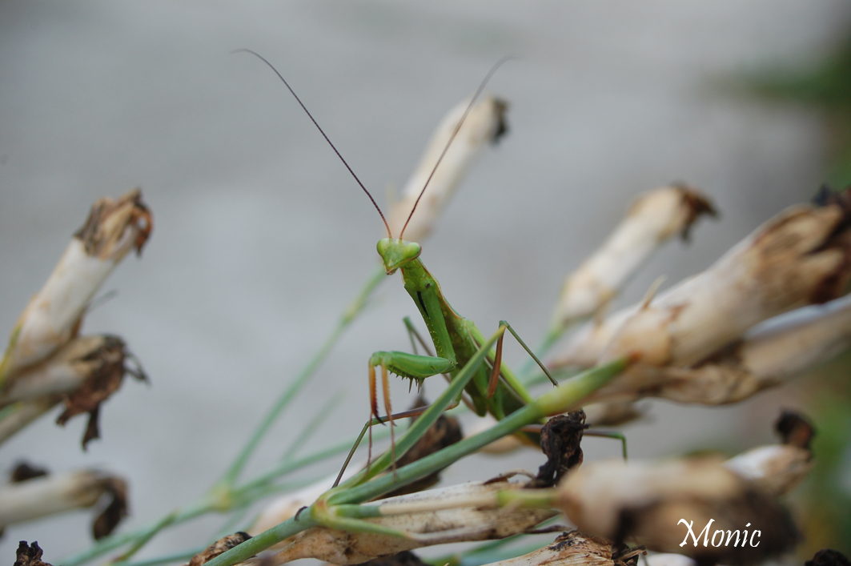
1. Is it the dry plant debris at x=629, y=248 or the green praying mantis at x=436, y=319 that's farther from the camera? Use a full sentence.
Of the dry plant debris at x=629, y=248 and the green praying mantis at x=436, y=319, the more remote from the camera is the dry plant debris.
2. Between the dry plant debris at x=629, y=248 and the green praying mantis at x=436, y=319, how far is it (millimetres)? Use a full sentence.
The direct distance between the green praying mantis at x=436, y=319 and the dry plant debris at x=629, y=248 works out to 36 mm.
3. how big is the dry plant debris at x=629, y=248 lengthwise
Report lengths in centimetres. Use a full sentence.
The object referred to as the dry plant debris at x=629, y=248 is roughly 2.8 cm long.
